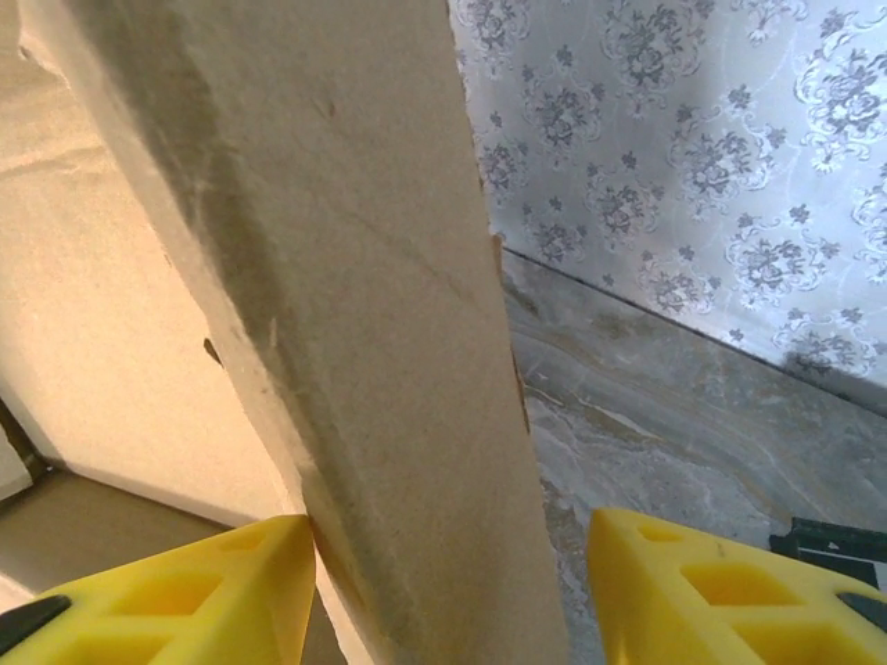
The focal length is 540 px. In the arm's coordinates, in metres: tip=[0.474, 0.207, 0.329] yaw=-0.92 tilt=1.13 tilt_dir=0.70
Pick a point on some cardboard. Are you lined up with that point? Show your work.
Cardboard: pixel (330, 276)
Where the gripper would land, going straight down: (451, 537)
Gap right in the image ≈ -0.010 m
Gap up in the image ≈ 0.014 m
Image right, in the arm's axes = (cos(yaw), sin(yaw)) = (cos(-0.92), sin(-0.92)) = (0.606, -0.796)
Image up, in the arm's axes = (-sin(yaw), cos(yaw)) = (0.796, 0.606)
Move = gap right * image right + gap up * image up = -0.010 * (0.606, -0.796) + 0.014 * (0.796, 0.606) = (0.005, 0.016) m
New position = tip + move = (0.474, 0.207) + (0.005, 0.016) = (0.479, 0.223) m
Length of the move = sqrt(0.005^2 + 0.016^2) = 0.017 m
Lined up (within 0.02 m)? 0.017 < 0.02, so yes
